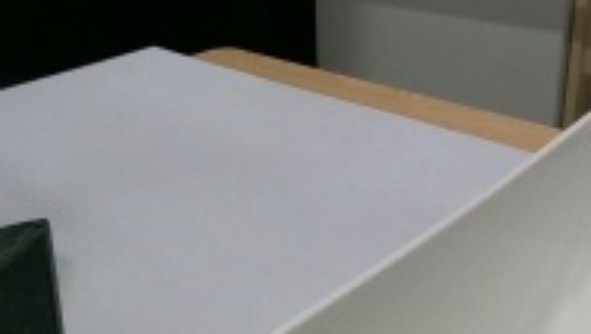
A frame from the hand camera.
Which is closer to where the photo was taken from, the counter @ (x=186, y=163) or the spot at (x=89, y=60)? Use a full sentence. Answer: Comparing how far the counter @ (x=186, y=163) and the spot at (x=89, y=60) are from the camera, the nearer is the counter @ (x=186, y=163).
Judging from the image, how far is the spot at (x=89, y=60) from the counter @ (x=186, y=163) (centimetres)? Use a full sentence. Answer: In the real scene, the spot at (x=89, y=60) and the counter @ (x=186, y=163) are separated by 92 cm, point to point.
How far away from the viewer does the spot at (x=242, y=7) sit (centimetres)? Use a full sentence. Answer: In this image, the depth of the spot at (x=242, y=7) is roughly 157 cm.
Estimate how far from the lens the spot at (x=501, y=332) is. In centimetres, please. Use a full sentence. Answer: The spot at (x=501, y=332) has a depth from the camera of 27 cm.
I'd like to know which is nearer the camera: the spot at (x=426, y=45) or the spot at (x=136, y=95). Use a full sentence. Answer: Of the spot at (x=426, y=45) and the spot at (x=136, y=95), the shallower in depth is the spot at (x=136, y=95).
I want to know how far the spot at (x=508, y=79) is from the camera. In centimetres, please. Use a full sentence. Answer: The range from the camera to the spot at (x=508, y=79) is 160 cm.
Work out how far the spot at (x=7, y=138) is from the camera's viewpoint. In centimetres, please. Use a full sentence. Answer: The spot at (x=7, y=138) has a depth from the camera of 56 cm.
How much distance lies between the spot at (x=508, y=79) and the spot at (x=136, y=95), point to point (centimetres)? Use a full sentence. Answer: The 3D distance between the spot at (x=508, y=79) and the spot at (x=136, y=95) comes to 117 cm.
